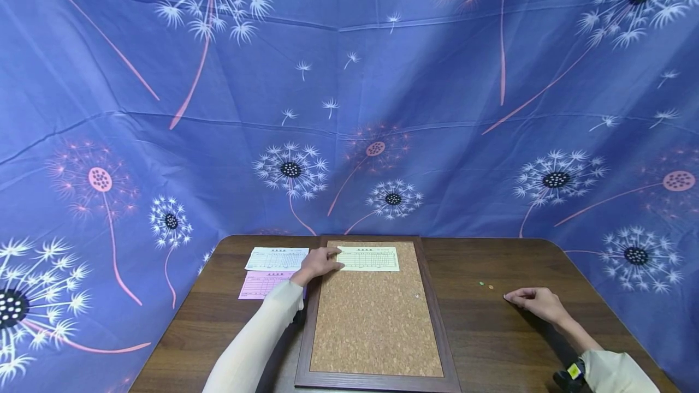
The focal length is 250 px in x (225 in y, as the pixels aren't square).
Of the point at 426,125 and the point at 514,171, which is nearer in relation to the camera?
the point at 426,125

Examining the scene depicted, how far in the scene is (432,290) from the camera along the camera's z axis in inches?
24.11

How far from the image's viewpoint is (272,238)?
80.4 centimetres

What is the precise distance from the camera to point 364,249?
732mm

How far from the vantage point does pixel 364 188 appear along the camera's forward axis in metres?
0.64

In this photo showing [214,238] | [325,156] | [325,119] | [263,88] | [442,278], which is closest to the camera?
[263,88]

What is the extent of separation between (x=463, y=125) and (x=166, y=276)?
0.73 meters

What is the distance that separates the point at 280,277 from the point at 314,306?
142 mm

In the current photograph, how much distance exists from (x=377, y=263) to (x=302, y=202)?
274 millimetres

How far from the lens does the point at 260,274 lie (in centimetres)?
68.2

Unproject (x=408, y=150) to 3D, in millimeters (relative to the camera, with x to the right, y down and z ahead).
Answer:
(144, -114, 559)

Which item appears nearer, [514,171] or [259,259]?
[514,171]

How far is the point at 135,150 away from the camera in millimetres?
501

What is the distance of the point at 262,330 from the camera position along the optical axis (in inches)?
16.36

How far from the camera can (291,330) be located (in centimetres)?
56.2

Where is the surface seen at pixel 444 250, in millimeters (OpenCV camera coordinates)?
(296, 173, 740)

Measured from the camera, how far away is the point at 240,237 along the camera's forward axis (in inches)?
32.02

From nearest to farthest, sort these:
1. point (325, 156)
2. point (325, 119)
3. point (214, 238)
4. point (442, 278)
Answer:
point (325, 119) → point (325, 156) → point (442, 278) → point (214, 238)

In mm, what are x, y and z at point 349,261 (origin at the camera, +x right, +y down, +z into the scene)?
(19, 195, 694)

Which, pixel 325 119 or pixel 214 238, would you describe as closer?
pixel 325 119

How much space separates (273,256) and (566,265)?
809mm

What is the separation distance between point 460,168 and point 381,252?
32.4cm

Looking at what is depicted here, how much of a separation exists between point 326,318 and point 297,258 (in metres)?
0.22
